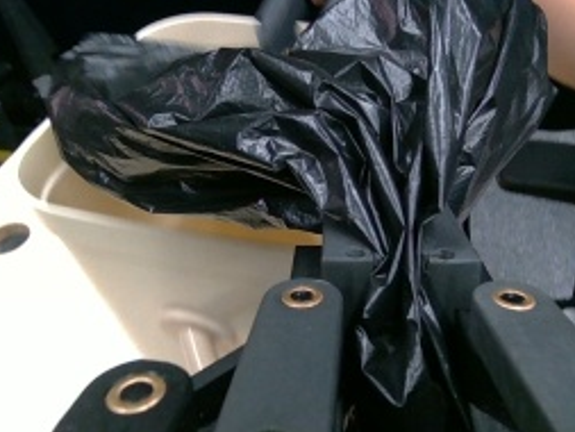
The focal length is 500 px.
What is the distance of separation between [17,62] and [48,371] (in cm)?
139.8

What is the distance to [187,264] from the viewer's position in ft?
0.656

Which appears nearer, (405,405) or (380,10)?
(405,405)

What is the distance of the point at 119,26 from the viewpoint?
1584 millimetres

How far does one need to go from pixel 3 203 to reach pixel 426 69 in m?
0.651

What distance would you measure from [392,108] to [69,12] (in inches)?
69.07

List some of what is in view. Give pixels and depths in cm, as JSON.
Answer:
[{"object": "bag", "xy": [369, 96], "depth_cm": 11.2}, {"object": "bin", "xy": [153, 255], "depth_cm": 20.0}]

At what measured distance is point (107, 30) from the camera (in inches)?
63.32

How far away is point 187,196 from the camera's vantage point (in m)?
0.151

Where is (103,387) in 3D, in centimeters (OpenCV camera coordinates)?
(-2.2, 2.1, 6.4)

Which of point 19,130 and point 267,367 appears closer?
point 267,367

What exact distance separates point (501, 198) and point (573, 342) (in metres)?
1.469

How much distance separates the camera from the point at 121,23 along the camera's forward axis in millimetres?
1567

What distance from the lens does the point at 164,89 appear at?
0.133 metres

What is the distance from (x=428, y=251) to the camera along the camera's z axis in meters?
0.087

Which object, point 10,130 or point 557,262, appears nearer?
point 557,262

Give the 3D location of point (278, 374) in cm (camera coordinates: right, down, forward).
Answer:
(-0.1, 1.9, 6.2)

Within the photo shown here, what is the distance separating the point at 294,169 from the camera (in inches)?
4.16
